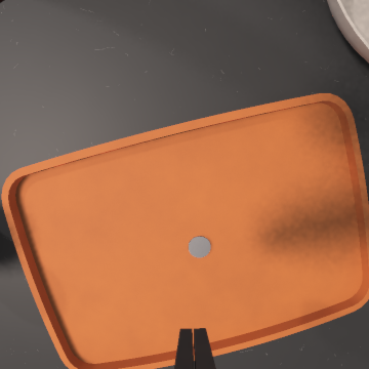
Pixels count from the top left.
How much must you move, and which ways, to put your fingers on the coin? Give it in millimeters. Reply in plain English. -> It's 9 millimetres right, 11 millimetres up and 143 millimetres forward.
